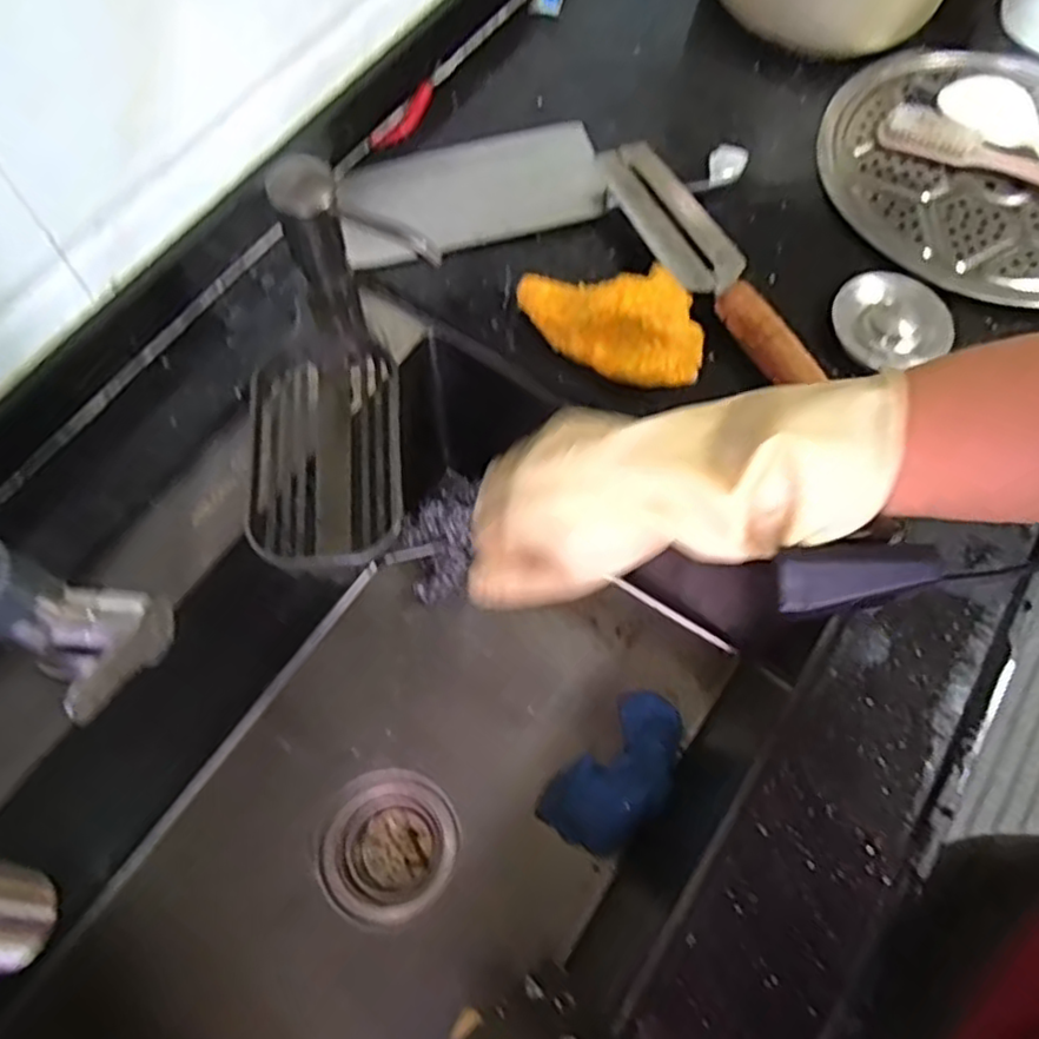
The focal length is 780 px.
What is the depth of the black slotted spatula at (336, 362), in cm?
47.5
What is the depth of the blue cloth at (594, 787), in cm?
63.3
